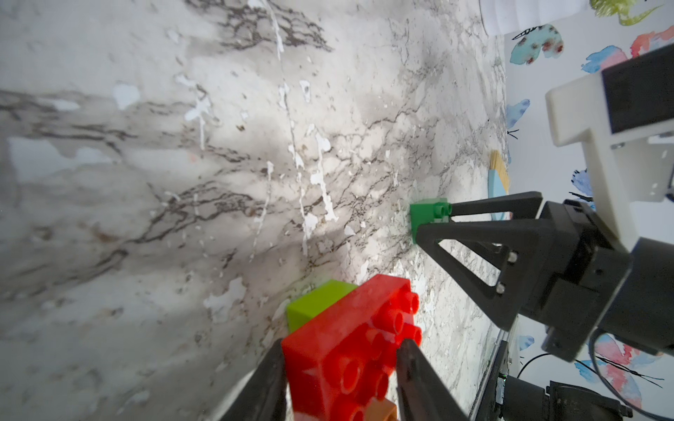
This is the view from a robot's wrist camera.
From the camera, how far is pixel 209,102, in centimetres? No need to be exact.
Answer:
8 centimeters.
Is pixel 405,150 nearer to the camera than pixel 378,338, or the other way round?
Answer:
Pixel 378,338.
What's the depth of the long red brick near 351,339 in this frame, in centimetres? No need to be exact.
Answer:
8 centimeters.
